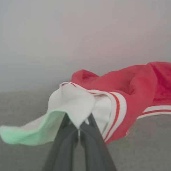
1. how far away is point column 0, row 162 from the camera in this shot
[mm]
179
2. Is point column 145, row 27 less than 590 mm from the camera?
Yes
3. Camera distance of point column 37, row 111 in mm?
241
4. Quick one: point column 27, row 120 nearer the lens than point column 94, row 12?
Yes
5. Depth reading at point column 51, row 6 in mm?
312
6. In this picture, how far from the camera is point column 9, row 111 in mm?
239
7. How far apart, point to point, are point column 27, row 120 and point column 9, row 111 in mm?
42
